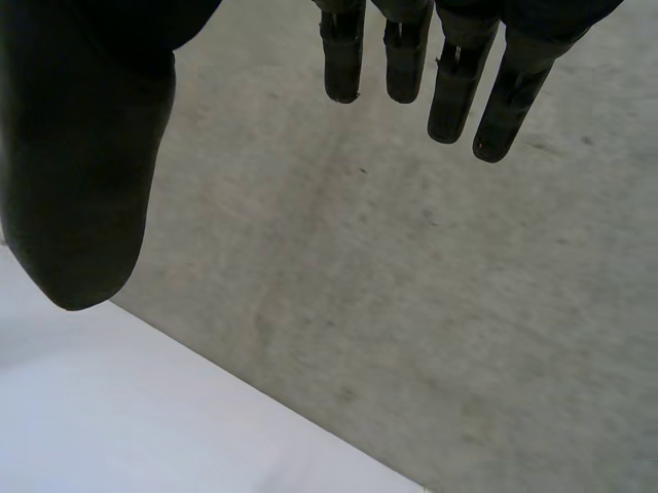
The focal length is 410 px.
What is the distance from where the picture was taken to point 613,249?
578 mm

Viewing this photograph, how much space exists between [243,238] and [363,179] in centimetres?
23.8

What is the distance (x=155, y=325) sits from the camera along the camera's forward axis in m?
0.765

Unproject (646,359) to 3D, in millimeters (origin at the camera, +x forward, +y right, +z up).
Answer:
(567, 453, -165)

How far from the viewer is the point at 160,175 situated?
0.770 m

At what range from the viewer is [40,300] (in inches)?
26.92

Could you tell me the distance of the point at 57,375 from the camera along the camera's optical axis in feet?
1.809

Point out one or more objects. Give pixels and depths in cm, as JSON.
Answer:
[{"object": "floor", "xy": [432, 288], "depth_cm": 64.2}]

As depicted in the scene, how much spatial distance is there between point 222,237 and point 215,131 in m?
0.195

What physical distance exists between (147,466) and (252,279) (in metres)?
0.323

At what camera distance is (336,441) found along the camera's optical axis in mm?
665

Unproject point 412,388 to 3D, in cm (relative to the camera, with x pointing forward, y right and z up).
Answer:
(64.9, 14.0, -23.4)

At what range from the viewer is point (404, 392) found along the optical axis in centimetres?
65.2

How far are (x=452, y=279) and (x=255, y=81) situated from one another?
1.584 feet

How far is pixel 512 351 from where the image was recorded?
2.008 feet
